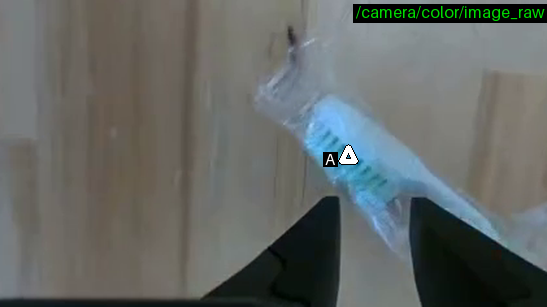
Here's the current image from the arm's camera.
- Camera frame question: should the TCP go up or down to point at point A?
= up
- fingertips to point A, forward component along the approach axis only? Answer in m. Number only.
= 0.005
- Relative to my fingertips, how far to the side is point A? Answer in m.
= left by 0.007
